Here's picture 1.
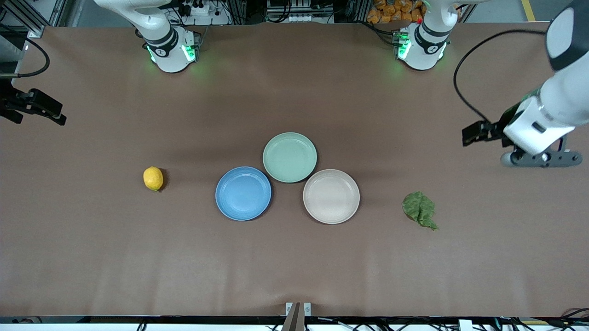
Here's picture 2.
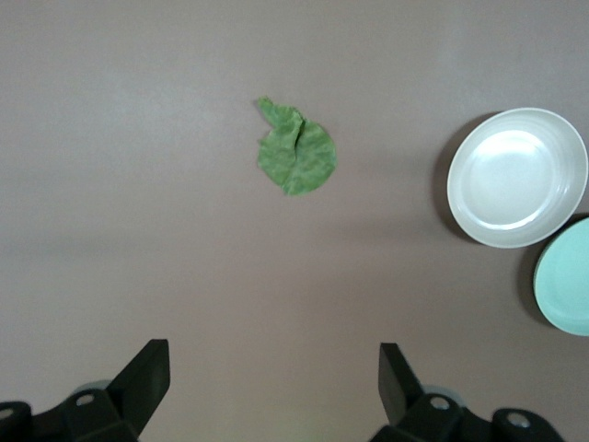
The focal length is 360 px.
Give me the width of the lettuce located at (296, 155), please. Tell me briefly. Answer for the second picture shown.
Something like 0.107 meters.
